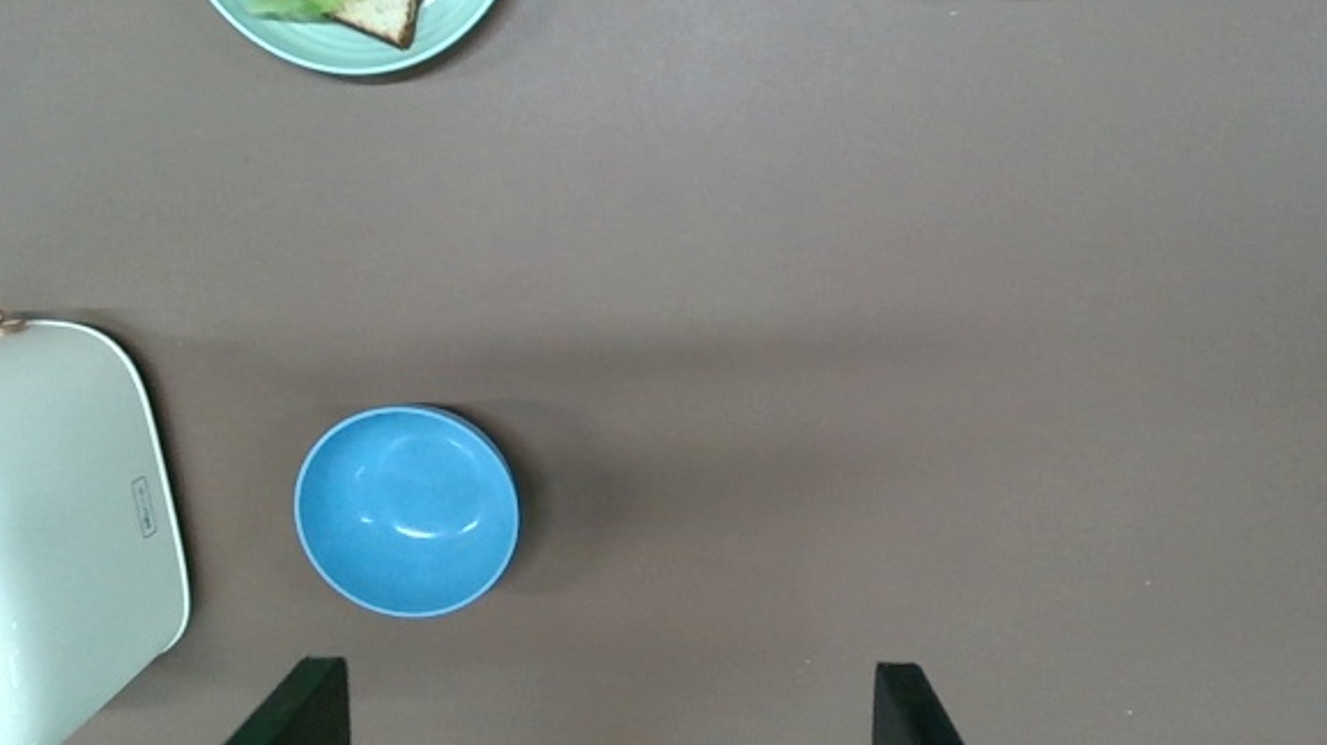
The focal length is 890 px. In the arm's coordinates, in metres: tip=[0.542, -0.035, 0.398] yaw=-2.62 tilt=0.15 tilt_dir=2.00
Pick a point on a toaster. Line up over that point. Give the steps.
Toaster: at (58, 578)
Spot straight below the gripper: (663, 294)
Offset right in the picture ~ -0.324 m
Offset up in the picture ~ -0.125 m
Picture right, in the arm's axes = (cos(yaw), sin(yaw)) = (cos(-2.62), sin(-2.62)) = (-0.867, -0.498)
Picture up, in the arm's axes = (-sin(yaw), cos(yaw)) = (0.498, -0.867)
Move = offset right * picture right + offset up * picture up = -0.324 * (-0.867, -0.498) + (-0.125) * (0.498, -0.867) = (0.219, 0.270) m
New position = tip + move = (0.542, -0.035) + (0.219, 0.270) = (0.761, 0.235) m
Distance to move = sqrt(0.219**2 + 0.270**2) = 0.348 m
Lined up before moving (within 0.02 m)? 0.348 >= 0.02, so no
